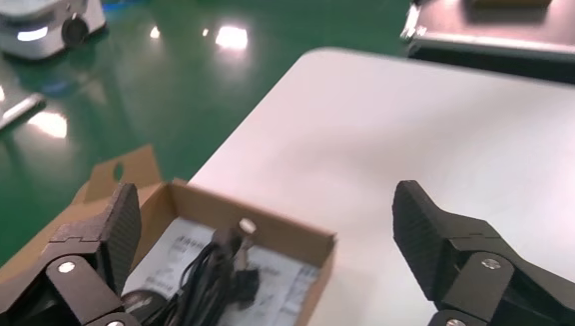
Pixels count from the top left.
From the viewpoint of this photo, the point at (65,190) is 5.5 ft away.
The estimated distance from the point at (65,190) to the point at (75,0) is 4.9 ft.
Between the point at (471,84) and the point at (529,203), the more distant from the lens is the point at (471,84).
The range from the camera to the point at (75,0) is 8.5 ft.
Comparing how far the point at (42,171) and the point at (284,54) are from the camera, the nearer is the point at (42,171).
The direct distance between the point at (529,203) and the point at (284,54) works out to 7.5 ft.
